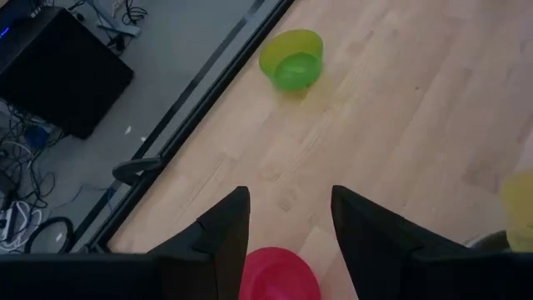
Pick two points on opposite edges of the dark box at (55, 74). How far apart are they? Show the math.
Real span ≈ 61.1 cm
Endpoints: (27, 111), (89, 30)
Span in pixels = √((89 - 27)² + (111 - 30)²) = 102 px
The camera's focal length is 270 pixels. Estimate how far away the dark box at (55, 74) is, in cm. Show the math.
Depth = focal length × real span / span in pixels = 270 × 61.1 / 102 = 161.7 cm
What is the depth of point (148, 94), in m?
1.865
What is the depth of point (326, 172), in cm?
40.9
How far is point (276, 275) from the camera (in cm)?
36.4
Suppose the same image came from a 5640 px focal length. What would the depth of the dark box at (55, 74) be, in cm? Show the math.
Depth = focal length × real span / span in pixels = 5640 × 61.1 / 102 = 3378.5 cm
